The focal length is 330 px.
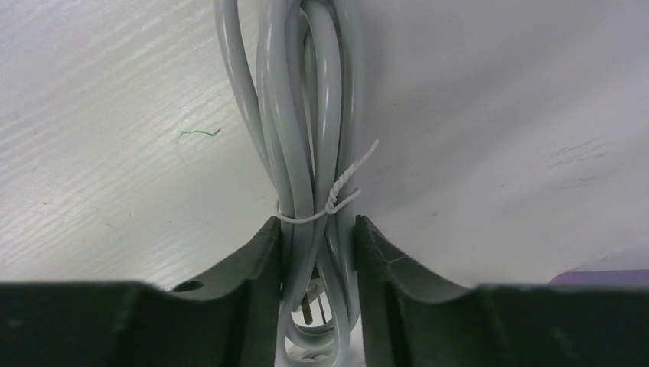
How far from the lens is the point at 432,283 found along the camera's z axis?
0.07m

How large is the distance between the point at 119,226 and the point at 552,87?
0.722 ft

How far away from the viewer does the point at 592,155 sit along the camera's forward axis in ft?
0.56

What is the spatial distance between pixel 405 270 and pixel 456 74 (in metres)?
0.10

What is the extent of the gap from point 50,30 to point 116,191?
0.230 feet

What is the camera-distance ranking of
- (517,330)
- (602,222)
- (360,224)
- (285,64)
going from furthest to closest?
1. (602,222)
2. (360,224)
3. (285,64)
4. (517,330)

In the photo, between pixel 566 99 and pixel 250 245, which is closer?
pixel 250 245

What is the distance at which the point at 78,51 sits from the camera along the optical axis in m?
0.12

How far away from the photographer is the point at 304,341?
15.6 centimetres

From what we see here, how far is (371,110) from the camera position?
14.8 cm

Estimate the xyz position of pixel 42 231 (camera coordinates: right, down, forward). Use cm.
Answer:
(-14.1, 2.3, 16.4)

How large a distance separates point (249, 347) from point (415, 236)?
0.437 feet

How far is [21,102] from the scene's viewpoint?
0.13 meters

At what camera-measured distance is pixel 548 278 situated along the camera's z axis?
22.1 cm

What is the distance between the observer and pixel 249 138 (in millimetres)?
149

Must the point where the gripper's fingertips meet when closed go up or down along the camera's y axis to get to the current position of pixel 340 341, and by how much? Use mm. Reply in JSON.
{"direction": "down", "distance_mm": 56}

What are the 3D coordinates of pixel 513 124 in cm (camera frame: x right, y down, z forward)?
(9.2, -2.9, 15.8)

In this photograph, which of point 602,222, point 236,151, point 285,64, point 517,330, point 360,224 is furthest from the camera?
point 602,222

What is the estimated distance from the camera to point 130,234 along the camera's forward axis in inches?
6.70

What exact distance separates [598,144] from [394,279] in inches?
6.35

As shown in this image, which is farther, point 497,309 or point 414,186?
point 414,186

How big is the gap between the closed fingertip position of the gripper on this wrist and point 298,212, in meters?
0.03

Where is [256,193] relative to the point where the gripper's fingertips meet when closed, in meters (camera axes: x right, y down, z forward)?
(-0.031, -0.012, 0.015)

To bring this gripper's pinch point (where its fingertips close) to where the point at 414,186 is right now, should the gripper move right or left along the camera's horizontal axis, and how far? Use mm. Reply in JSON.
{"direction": "right", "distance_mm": 49}

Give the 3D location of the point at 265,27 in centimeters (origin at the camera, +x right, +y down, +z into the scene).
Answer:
(-1.8, -4.9, 10.3)

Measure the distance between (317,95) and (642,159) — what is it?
18.4 centimetres

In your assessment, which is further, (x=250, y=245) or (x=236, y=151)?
(x=236, y=151)
